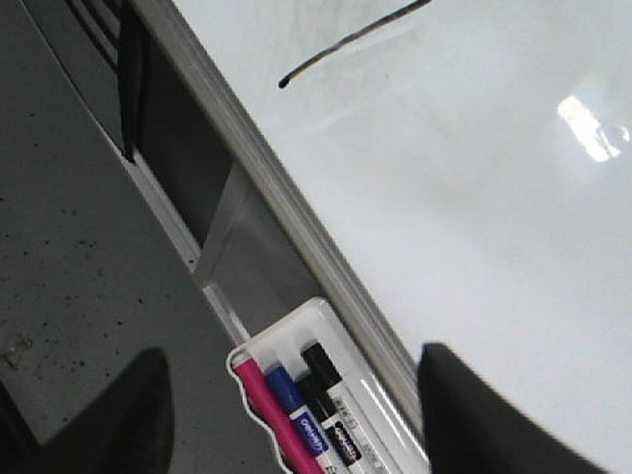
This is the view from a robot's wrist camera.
TCP to the marker @ 294,407 along tool axis (cm): 27
the marker @ 294,407 vert. offset from the tool axis, wrist cam (cm): down by 20
